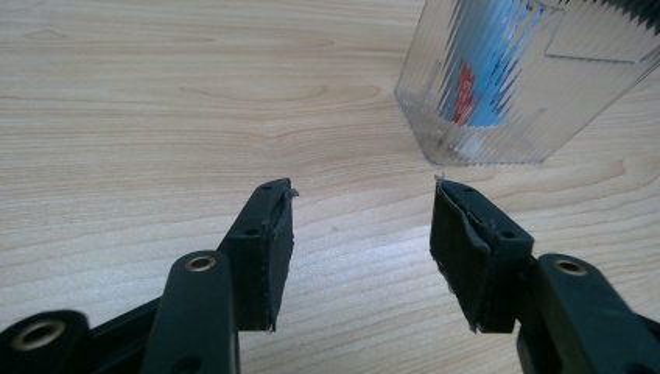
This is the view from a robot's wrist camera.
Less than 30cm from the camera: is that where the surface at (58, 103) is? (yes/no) Yes
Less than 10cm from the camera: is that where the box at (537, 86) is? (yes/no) No
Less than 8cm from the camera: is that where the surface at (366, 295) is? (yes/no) No
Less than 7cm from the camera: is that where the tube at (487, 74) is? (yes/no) No
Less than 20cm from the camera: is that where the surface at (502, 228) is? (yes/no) Yes
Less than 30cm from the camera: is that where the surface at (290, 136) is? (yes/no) Yes
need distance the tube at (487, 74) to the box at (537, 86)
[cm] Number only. 3.0
